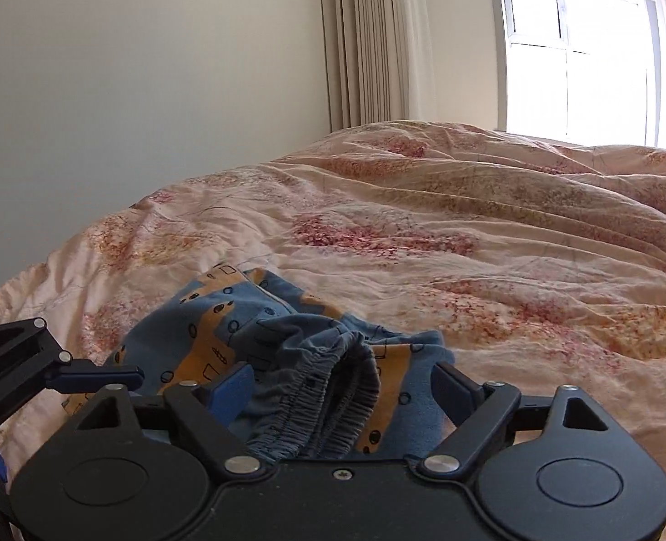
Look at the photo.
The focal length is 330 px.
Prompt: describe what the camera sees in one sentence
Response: A black gripper is in front of a crumpled blue and orange patterned garment with a gathered elastic band, lying on rumpled peach bedding, with a curtain and a bright window behind.

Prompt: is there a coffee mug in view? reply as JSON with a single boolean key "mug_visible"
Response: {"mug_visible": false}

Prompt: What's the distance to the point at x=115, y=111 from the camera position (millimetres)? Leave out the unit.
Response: 1152

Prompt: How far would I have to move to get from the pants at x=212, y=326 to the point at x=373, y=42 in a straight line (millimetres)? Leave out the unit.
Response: 2555

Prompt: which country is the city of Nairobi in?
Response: Nairobi is in Kenya.

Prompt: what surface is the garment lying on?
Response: It's on rumpled peach bedding with a reddish floral pattern.

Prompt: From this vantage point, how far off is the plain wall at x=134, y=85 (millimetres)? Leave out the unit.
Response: 1187

